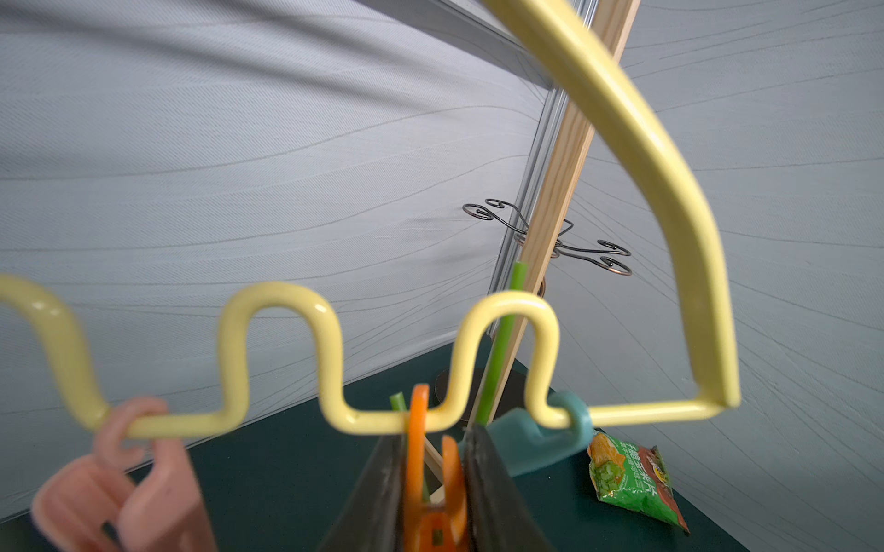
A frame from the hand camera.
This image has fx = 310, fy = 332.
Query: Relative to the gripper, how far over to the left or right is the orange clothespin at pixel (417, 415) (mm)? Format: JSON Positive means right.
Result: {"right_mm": -6}
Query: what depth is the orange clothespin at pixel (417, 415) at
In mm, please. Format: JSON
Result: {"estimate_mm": 87}
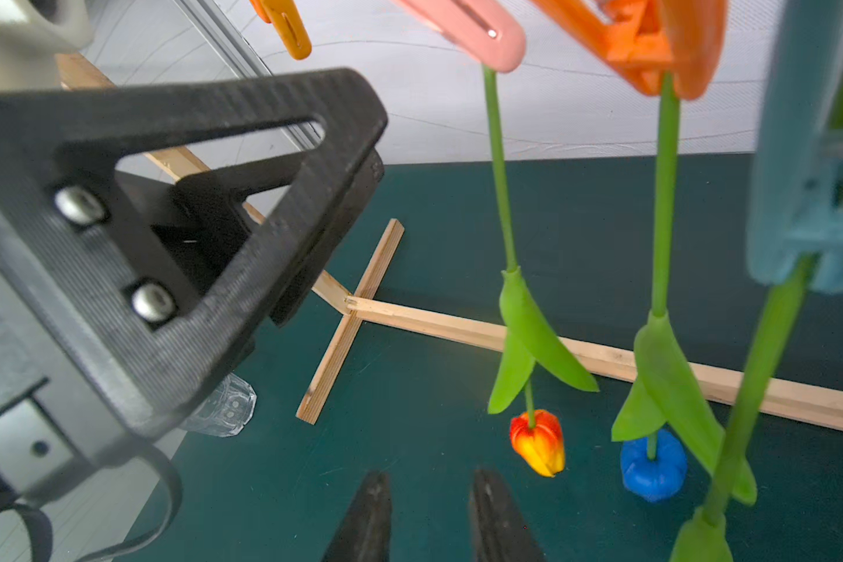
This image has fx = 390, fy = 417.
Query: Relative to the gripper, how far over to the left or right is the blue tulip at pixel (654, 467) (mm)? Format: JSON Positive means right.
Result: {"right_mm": 171}
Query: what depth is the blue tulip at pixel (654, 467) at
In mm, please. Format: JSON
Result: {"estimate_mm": 286}
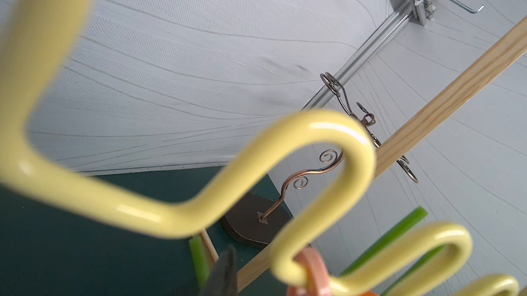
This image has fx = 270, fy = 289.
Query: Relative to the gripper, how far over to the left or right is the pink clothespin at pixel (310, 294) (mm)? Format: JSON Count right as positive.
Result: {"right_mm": 10}
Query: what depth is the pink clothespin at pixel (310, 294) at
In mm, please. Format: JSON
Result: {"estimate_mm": 73}
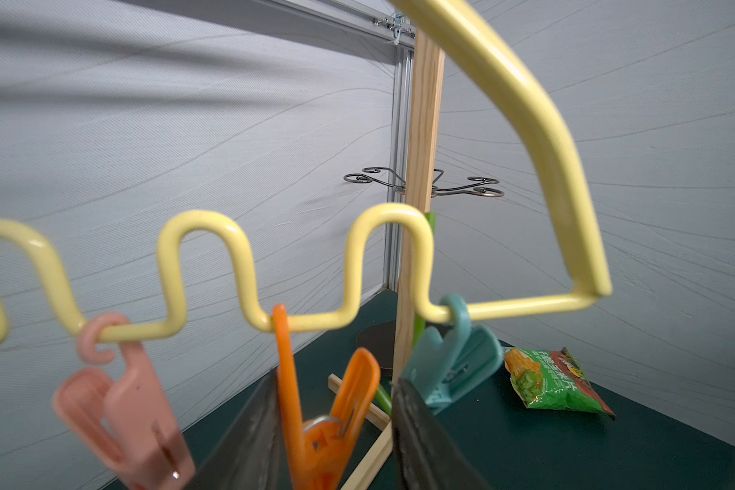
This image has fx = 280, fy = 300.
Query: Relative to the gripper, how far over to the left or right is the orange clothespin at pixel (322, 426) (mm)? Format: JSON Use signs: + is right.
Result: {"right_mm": -6}
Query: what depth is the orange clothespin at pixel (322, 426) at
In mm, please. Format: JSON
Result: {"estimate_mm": 99}
